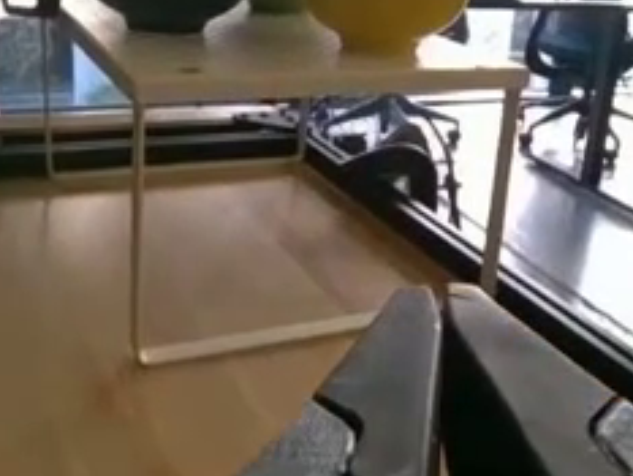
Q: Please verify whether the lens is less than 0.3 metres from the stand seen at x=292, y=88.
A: no
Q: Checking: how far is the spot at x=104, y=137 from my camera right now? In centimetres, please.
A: 81 centimetres
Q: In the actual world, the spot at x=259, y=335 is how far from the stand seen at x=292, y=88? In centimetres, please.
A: 15 centimetres
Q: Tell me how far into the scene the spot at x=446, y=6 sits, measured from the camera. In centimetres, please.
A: 50 centimetres
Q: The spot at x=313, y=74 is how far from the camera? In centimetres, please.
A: 46 centimetres
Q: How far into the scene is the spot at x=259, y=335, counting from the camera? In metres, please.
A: 0.51 metres
